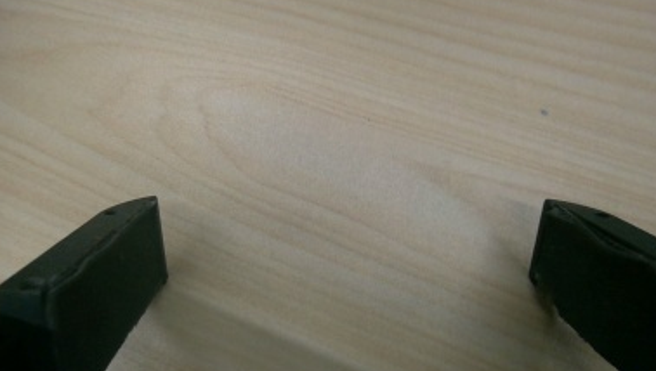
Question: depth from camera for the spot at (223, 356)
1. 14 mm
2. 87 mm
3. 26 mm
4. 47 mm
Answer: 2

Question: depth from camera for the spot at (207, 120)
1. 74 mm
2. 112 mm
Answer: 2

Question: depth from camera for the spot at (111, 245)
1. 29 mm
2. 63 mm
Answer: 2

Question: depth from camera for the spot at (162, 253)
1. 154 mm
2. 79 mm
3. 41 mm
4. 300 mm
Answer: 2

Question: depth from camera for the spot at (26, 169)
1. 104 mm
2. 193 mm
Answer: 1

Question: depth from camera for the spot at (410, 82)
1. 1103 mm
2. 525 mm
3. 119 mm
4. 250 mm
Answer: 3

